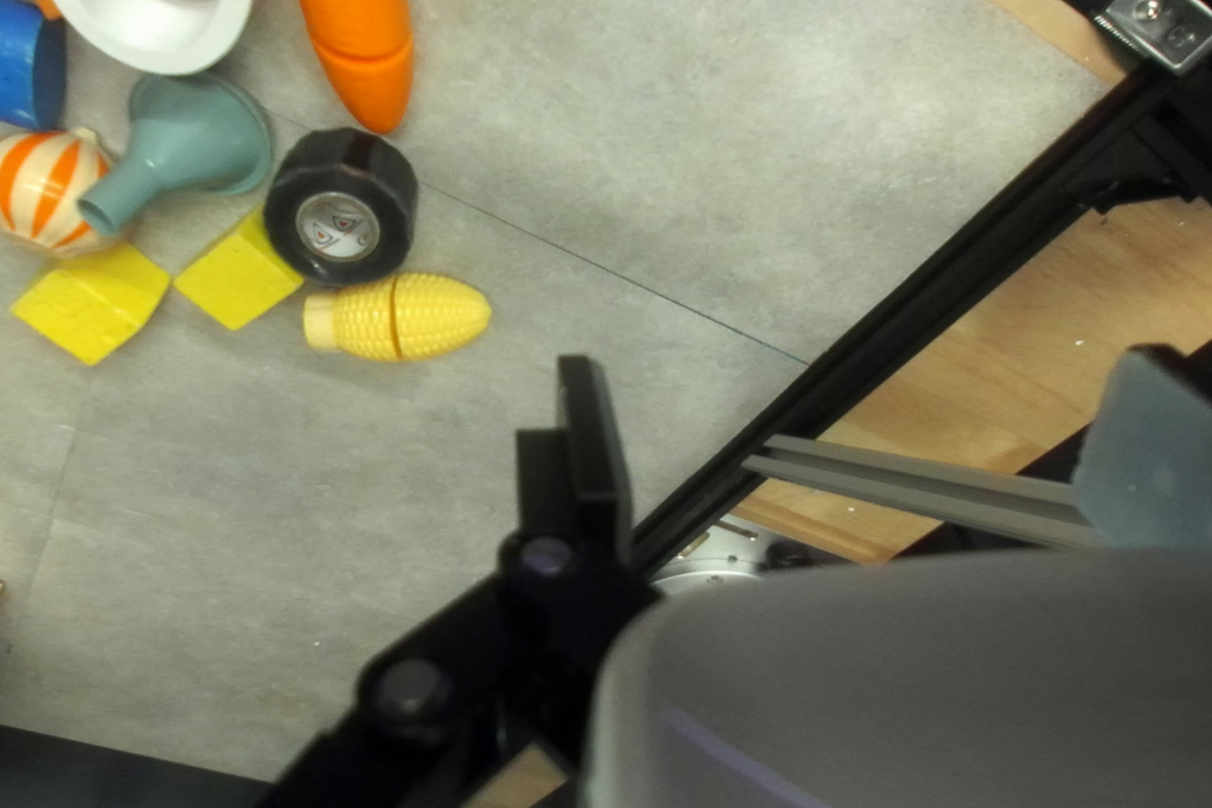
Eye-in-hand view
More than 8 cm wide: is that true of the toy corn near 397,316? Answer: No.
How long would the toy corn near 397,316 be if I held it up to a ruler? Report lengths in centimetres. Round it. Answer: Approximately 8 cm.
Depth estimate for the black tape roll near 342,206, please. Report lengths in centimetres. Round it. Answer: Depth: 33 cm.
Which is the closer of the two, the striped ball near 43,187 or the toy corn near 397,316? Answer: The striped ball.
